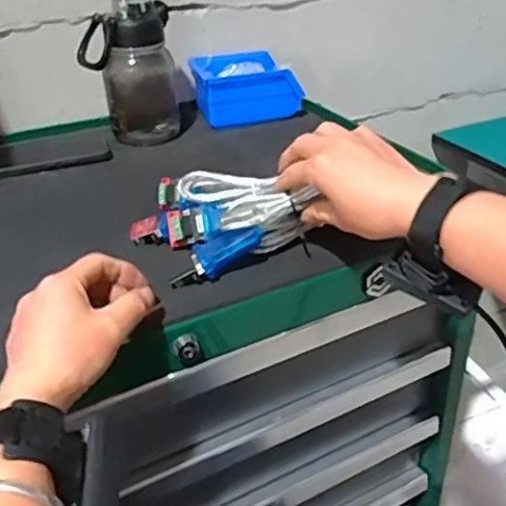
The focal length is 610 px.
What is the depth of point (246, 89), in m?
0.818
